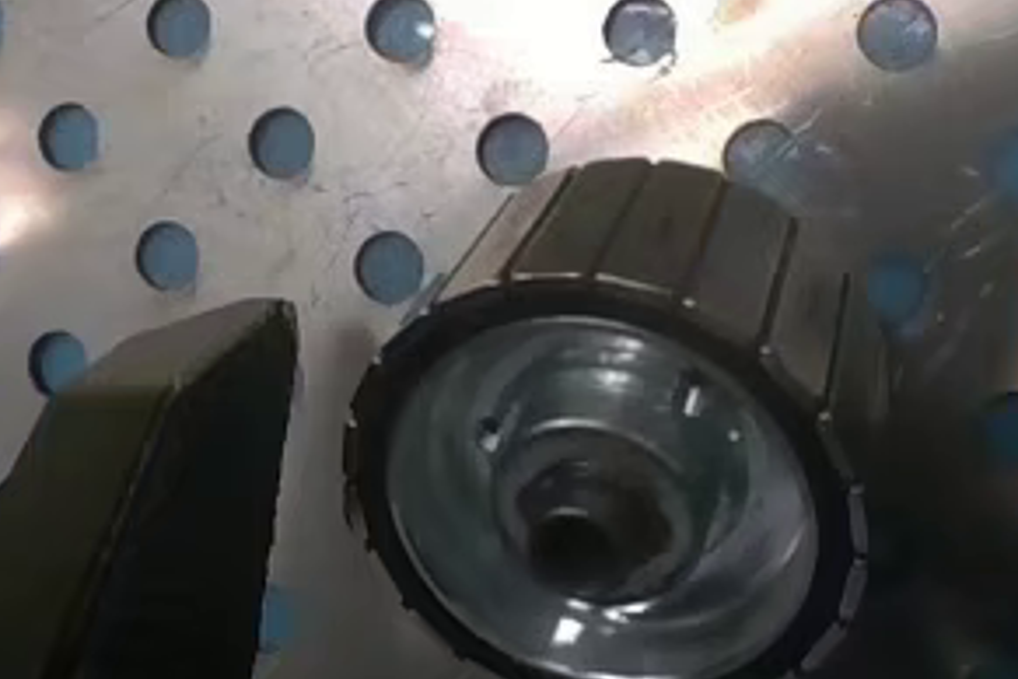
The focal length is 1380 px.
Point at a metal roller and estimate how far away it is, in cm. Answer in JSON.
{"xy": [606, 446], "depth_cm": 8.8}
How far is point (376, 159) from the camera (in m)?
0.116
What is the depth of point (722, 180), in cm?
10.7
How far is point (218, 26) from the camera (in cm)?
11.9
